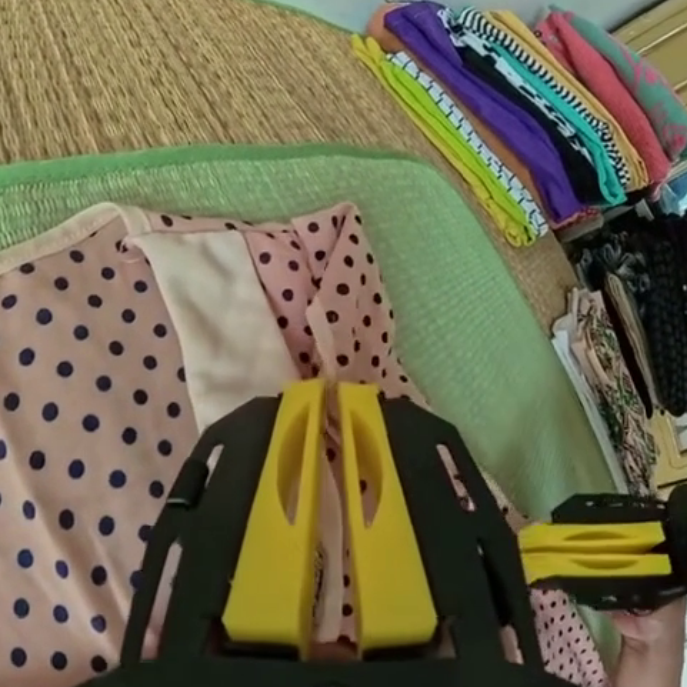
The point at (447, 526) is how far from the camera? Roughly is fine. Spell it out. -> Seven centimetres.
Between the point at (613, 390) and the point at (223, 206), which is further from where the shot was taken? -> The point at (613, 390).
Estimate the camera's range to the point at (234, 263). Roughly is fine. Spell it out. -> Nineteen centimetres.
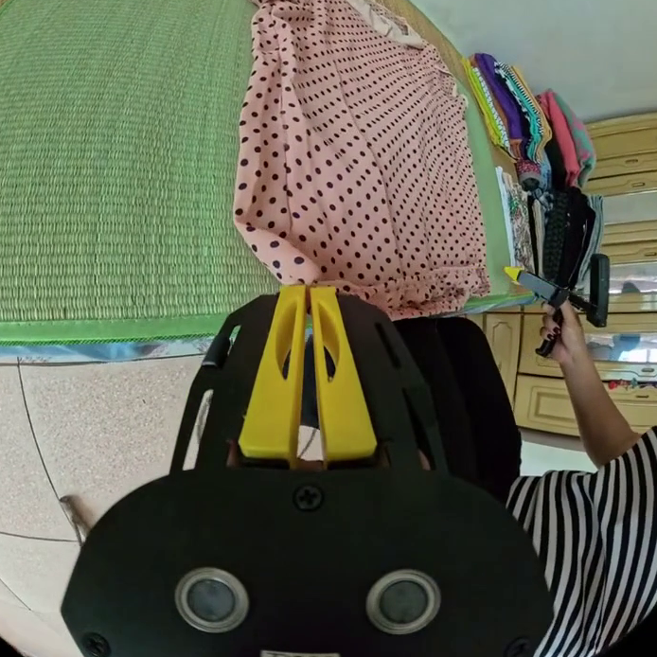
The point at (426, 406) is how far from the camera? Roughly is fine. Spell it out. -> Eight centimetres.
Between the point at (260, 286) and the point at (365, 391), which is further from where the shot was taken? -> The point at (260, 286).
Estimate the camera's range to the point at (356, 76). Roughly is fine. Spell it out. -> Twenty-eight centimetres.
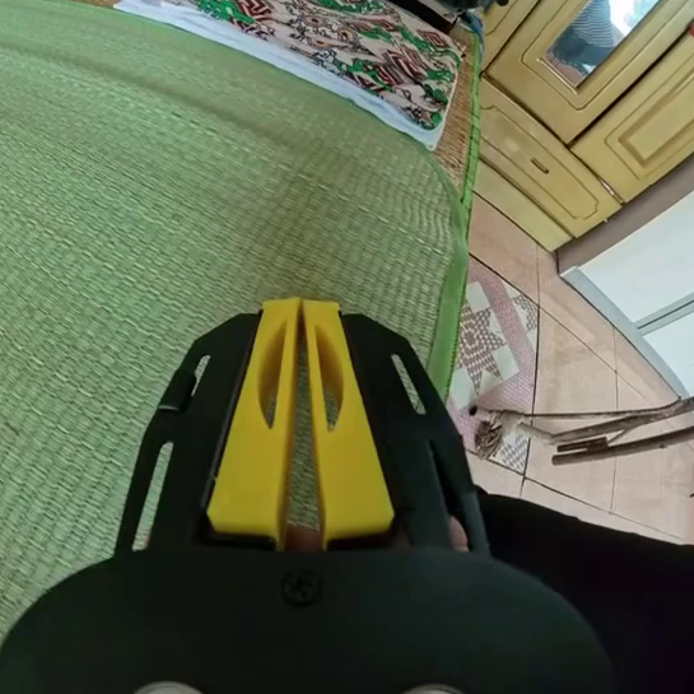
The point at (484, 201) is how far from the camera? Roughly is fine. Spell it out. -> One hundred twenty-nine centimetres.
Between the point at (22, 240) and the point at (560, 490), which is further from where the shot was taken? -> The point at (560, 490).
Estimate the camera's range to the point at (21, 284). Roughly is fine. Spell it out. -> Eleven centimetres.
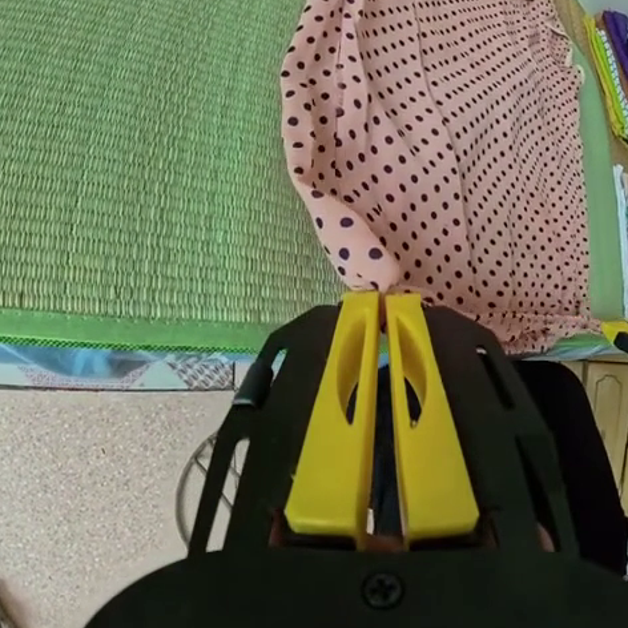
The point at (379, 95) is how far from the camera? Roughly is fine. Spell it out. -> Twenty-eight centimetres.
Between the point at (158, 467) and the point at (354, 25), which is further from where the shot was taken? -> The point at (158, 467).
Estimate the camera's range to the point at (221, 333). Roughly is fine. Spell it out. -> Twenty-three centimetres.
